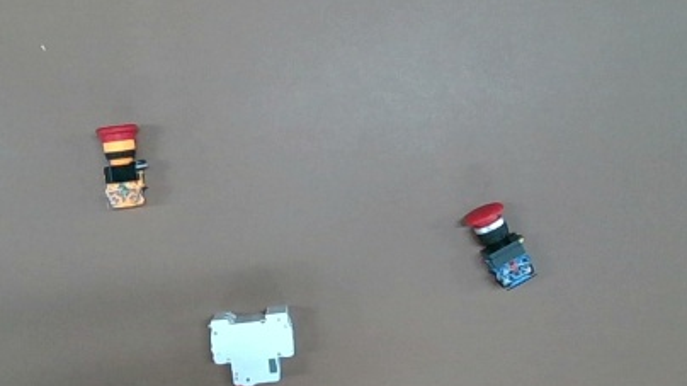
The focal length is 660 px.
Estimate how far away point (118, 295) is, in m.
0.657
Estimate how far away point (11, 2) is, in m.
0.625
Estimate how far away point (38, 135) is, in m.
0.639
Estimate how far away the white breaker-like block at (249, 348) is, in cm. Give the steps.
True size ≈ 7.7 cm
Edges: (212, 353), (293, 344)
Size in the image = sqrt((293 - 212)^2 + (353 - 344)^2) = 81 px
Depth = focal length * true size / size in the image = 660 * 7.7 / 81 = 62.7 cm
